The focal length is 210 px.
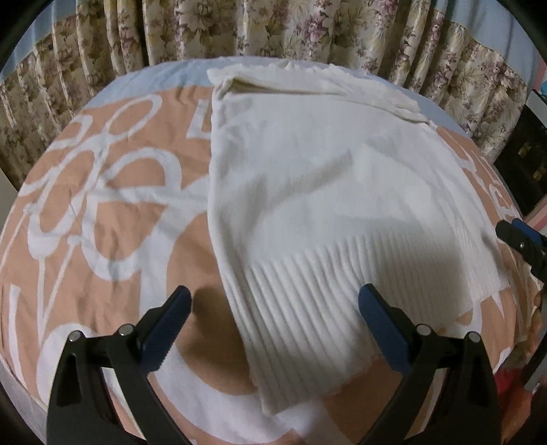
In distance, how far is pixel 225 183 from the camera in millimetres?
149

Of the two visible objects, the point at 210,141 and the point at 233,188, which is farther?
the point at 210,141

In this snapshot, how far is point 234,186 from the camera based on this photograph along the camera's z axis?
150 mm

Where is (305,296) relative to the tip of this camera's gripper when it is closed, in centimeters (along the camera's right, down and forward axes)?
(1.9, 0.8, -1.1)

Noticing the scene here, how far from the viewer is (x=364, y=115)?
0.866 feet

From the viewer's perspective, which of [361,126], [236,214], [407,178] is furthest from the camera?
[361,126]

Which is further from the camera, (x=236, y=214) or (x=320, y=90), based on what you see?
(x=320, y=90)

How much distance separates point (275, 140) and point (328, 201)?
8.8 centimetres

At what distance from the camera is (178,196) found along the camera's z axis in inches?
6.30

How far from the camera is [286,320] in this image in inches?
4.39

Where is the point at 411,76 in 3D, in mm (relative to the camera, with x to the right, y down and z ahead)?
(536, -578, 529)

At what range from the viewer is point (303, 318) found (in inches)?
4.43

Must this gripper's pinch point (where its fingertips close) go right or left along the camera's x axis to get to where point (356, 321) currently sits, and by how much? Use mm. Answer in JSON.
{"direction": "right", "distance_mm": 51}

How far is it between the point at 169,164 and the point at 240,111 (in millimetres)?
113

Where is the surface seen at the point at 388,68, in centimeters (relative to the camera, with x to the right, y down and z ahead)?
(44.3, -59.9, 55.0)

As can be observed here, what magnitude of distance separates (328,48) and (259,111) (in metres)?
0.559

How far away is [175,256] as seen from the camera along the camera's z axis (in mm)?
131

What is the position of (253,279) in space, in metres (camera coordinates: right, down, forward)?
(-0.012, 0.033, 0.123)

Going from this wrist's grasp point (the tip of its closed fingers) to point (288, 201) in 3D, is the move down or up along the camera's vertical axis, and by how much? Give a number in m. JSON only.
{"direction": "up", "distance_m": 0.052}

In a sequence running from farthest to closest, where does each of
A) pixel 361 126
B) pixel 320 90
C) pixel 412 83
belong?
pixel 412 83
pixel 320 90
pixel 361 126

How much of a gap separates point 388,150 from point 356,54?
2.057ft

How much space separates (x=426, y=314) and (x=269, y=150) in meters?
0.196

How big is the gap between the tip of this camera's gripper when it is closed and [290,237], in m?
0.032

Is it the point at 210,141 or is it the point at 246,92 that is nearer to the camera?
the point at 210,141

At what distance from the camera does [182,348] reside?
99 millimetres

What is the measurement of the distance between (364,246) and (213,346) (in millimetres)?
120

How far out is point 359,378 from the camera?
96 millimetres
